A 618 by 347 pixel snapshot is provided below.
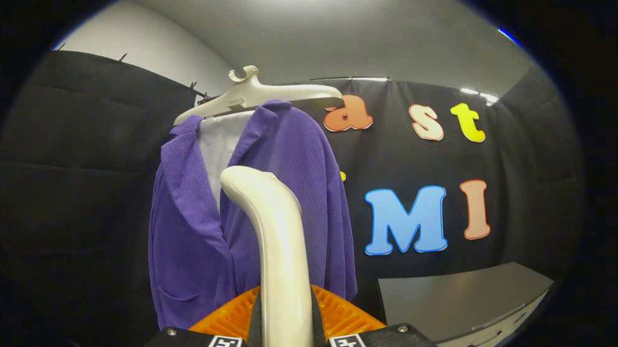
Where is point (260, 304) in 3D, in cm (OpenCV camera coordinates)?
(-2.6, 8.4, 9.0)

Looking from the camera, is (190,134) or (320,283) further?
(190,134)

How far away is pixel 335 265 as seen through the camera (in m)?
0.25

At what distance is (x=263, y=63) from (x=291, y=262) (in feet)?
10.01

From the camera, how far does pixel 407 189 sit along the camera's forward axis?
78.8cm

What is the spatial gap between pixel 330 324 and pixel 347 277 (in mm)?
228

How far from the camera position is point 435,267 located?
0.64 metres

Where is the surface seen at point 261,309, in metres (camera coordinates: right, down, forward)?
(-0.024, 0.085, 0.085)

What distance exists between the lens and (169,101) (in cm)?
89.9

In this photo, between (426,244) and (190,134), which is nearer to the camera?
(190,134)

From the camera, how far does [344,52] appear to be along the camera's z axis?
85.95 inches

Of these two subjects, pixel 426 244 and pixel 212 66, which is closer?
pixel 426 244

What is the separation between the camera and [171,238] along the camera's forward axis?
10.76 inches

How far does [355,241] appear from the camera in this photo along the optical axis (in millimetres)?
761

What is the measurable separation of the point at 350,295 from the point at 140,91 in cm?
123.5

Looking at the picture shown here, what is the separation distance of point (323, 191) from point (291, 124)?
0.418 feet

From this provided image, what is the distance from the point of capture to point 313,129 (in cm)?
30.3

